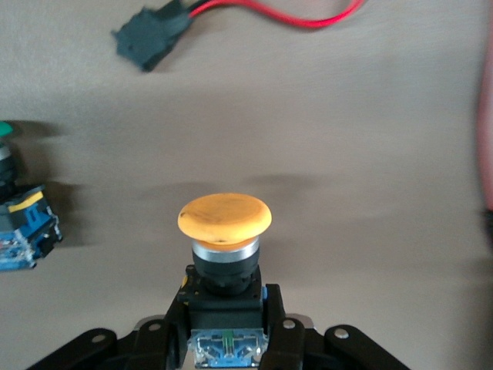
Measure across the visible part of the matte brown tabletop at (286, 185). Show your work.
Real size ~ 24.9 cm
Endpoints: (65, 185), (477, 185)
Apparent size = 477 - 65 = 412 px
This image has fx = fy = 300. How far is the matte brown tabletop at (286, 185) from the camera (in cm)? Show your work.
Depth = focal length * real size / apparent size = 300 * 24.9 / 412 = 18.1 cm
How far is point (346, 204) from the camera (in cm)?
18.3
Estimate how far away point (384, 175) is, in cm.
17.7
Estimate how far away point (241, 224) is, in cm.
11.9
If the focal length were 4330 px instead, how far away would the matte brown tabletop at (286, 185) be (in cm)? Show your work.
Depth = focal length * real size / apparent size = 4330 * 24.9 / 412 = 261.7 cm
